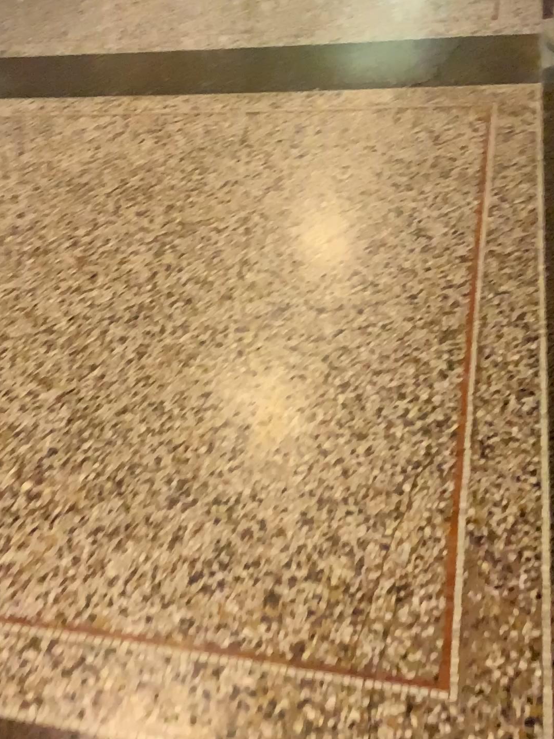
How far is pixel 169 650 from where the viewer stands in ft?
5.03

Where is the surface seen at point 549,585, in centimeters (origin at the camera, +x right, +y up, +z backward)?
(51, -40, -156)

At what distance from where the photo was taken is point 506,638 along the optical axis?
1480mm

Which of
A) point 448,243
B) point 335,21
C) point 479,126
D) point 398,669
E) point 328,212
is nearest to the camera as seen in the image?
point 398,669

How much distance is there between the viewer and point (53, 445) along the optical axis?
1.99 metres

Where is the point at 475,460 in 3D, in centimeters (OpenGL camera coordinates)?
(44, -20, -181)

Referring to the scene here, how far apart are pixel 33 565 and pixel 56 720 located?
1.20 feet

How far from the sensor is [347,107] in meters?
3.31

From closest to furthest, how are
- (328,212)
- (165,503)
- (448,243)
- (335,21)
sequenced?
(165,503), (448,243), (328,212), (335,21)

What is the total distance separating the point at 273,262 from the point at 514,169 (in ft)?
3.02

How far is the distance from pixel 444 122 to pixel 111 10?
2.60 metres

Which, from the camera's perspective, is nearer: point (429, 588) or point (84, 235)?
point (429, 588)

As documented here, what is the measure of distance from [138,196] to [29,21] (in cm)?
252

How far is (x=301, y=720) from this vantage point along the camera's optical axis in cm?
141

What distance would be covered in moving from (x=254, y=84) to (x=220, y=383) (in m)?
2.03

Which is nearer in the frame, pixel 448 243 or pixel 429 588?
pixel 429 588

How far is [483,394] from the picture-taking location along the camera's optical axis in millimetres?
1965

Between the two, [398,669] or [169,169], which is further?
[169,169]

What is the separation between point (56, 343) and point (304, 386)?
74 centimetres

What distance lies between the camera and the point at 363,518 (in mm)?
1723

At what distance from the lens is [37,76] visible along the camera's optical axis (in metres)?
4.02

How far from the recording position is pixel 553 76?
331cm

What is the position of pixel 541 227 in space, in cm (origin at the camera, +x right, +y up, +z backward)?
(80, 43, -249)
